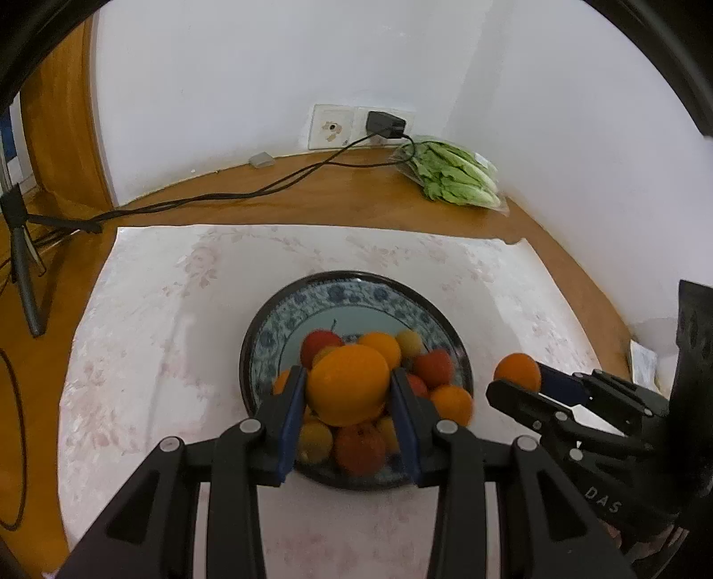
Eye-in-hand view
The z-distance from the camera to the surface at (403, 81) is 405 mm.
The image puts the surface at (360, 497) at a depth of 146 mm.
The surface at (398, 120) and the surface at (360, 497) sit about 530 mm from each other.
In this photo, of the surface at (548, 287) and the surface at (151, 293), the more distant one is the surface at (548, 287).
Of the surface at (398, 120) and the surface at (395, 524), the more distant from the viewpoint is the surface at (398, 120).
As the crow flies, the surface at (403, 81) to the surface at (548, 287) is 472 mm.
